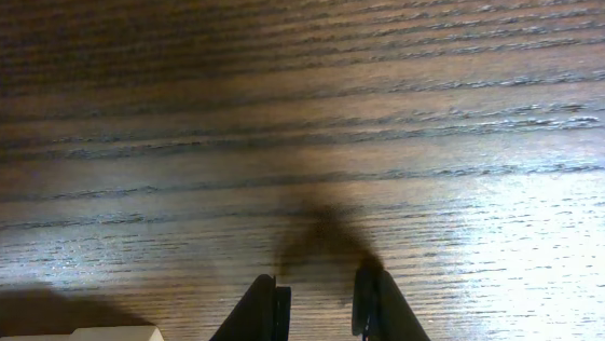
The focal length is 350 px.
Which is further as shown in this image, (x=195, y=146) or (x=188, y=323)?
(x=188, y=323)

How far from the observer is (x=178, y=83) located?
8.1cm

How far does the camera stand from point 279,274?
0.100 metres

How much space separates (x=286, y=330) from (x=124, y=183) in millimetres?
58

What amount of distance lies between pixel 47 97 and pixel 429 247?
0.340 feet

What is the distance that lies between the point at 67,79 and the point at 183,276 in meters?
0.061

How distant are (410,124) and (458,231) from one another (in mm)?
32

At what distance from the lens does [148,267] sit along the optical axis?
4.05 inches

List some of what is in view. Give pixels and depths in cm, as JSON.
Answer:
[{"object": "table", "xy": [562, 221], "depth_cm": 8.7}]

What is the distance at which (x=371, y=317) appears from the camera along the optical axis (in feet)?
0.247

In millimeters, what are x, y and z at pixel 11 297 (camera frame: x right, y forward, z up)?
(-94, 112, -41)

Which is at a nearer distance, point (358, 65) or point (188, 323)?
point (358, 65)

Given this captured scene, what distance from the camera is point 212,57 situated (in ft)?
0.255

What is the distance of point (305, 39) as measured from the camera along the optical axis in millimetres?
75

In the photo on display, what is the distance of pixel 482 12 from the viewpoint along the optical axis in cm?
7.0

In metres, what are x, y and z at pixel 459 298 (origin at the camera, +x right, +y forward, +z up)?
(0.044, 0.098, -0.036)

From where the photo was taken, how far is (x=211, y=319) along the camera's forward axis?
4.30 inches
